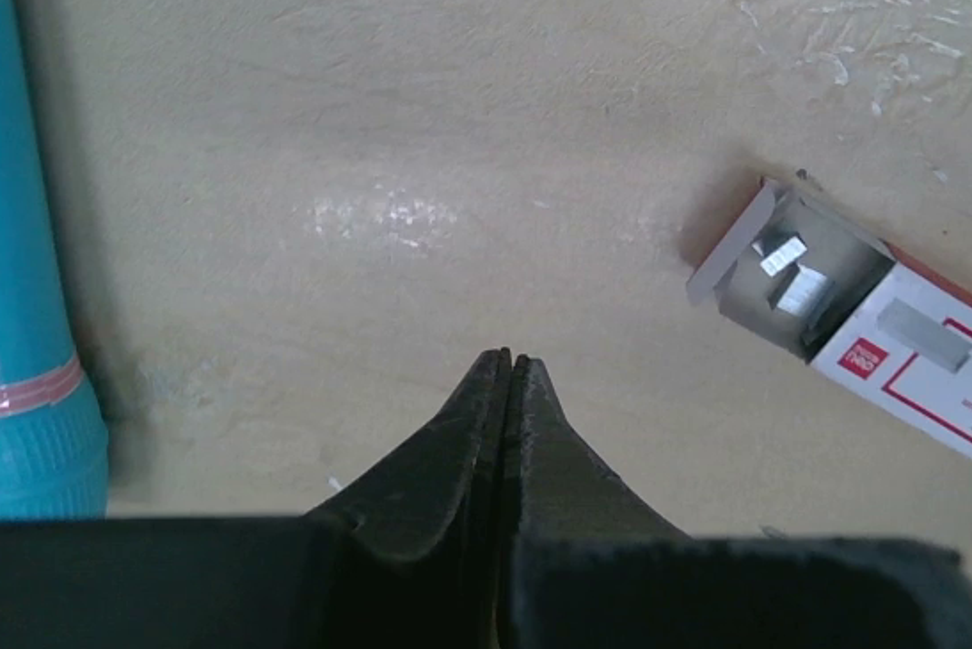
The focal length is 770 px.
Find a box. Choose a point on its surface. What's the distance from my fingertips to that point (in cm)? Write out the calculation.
Where the fingertips would meet: pixel (512, 370), depth ≈ 14.8 cm
Box: pixel (878, 322), depth ≈ 19.9 cm
Forward = object depth - fingertip depth = 19.9 - 14.8 = 5.1 cm
Right of the fingertips ≈ 9.3 cm
Down from the fingertips ≈ -0.4 cm
Total distance = √(forward² + right² + down²) = √(5.1² + 9.3² + (-0.4)²) = 10.6 cm
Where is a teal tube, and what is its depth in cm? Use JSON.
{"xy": [16, 434], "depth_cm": 20.9}
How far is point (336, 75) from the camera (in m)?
0.199
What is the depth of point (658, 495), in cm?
24.6
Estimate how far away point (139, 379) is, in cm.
24.4
